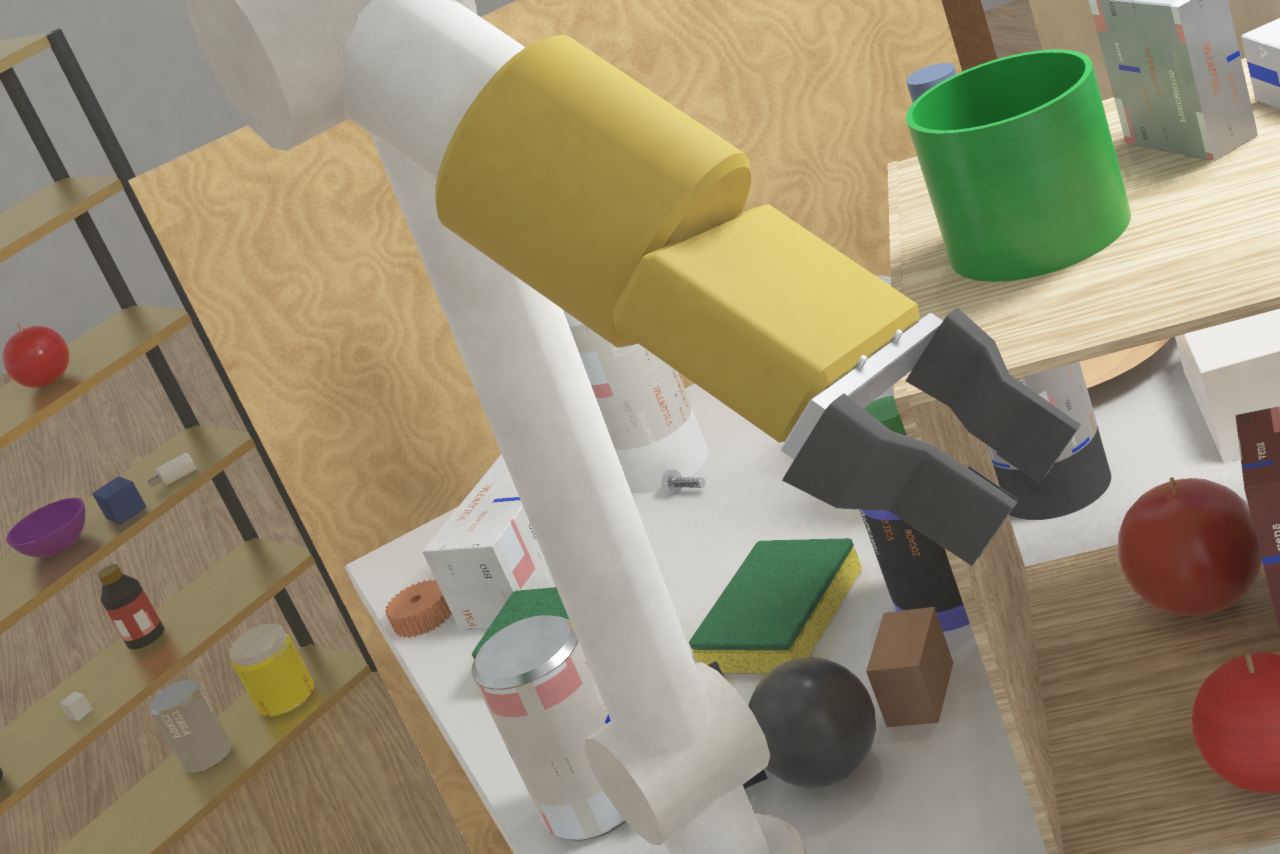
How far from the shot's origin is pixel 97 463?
382.6cm

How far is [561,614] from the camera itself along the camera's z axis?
1.28 meters

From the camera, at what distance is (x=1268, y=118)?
0.94 metres

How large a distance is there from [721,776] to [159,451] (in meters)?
1.82

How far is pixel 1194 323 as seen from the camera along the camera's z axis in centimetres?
78.7

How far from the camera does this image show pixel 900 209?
39.41 inches

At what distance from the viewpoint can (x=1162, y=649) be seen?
3.489 ft

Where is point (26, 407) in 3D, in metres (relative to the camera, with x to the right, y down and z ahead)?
(-0.761, -0.024, 2.340)

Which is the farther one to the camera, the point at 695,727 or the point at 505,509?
the point at 505,509

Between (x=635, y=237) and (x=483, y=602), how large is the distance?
836mm

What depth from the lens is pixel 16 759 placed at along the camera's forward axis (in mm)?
2394

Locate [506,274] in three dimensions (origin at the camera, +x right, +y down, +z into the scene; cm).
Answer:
(-5.6, -6.4, 79.5)

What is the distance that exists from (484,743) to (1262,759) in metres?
0.52

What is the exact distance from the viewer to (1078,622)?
3.651 feet

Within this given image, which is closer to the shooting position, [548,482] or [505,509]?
[548,482]

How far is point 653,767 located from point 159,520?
268.4cm

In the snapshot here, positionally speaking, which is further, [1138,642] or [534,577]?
[534,577]
